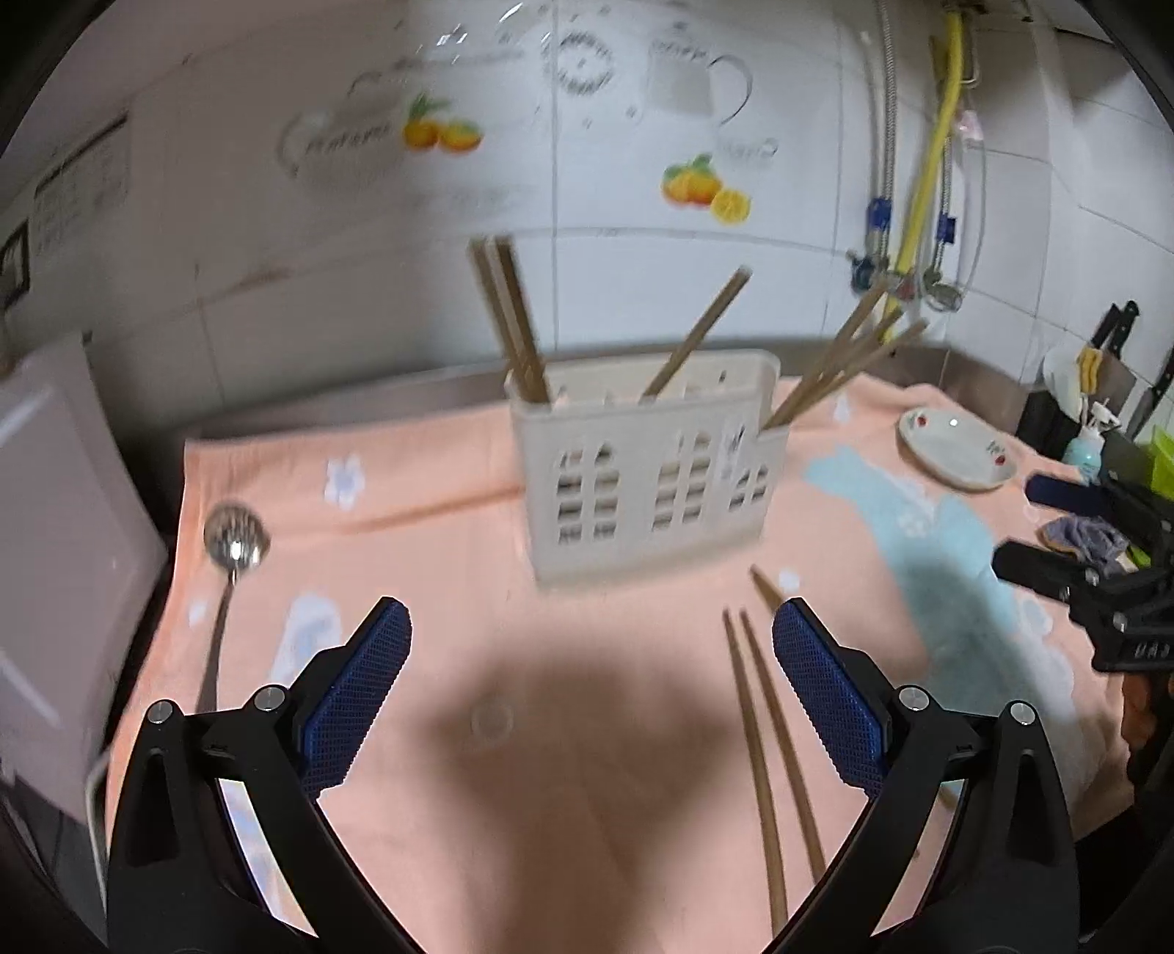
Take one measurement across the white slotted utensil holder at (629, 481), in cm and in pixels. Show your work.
Physical span: about 14.3 cm
Edges: (640, 357), (669, 561)
Span in the image = sqrt((669 - 640)^2 + (561 - 357)^2) = 206 px
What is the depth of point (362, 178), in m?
0.27
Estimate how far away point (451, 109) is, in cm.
25.8
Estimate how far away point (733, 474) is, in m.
0.29
